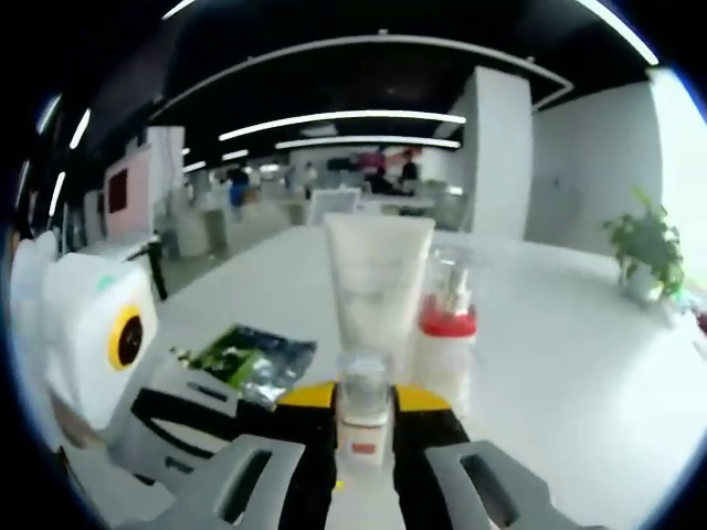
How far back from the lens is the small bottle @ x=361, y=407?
Relative to the camera, the small bottle @ x=361, y=407 sits at a depth of 3.9 in.
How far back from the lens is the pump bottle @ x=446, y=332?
Relative to the camera, the pump bottle @ x=446, y=332 sits at a depth of 5.3 in.
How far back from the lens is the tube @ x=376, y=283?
Relative to the camera, the tube @ x=376, y=283 sits at a depth of 5.2 in.
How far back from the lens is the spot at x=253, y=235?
Relative to the camera, the spot at x=253, y=235 sits at a depth of 96.1 in.
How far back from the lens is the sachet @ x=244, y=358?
Relative to the camera, the sachet @ x=244, y=358 sits at a depth of 10.3 in.
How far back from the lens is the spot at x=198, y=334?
Relative to the camera, the spot at x=198, y=334 sits at a depth of 11.8 in.
